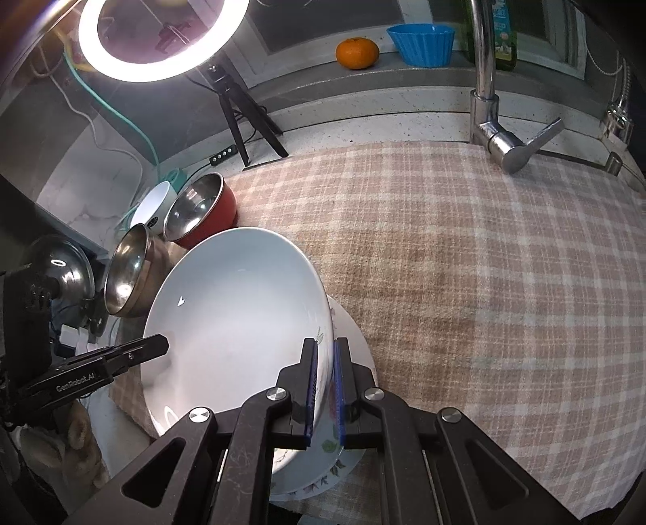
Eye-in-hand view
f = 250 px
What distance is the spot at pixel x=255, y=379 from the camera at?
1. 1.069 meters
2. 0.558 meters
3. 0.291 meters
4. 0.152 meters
4
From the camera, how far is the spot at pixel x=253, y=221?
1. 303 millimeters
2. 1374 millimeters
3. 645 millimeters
1
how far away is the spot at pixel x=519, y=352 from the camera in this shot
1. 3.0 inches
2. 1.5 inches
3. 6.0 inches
3
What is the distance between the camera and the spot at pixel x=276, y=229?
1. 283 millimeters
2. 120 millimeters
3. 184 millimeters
1
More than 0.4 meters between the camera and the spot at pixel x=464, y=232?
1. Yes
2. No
2
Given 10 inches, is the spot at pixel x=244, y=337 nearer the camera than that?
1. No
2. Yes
2
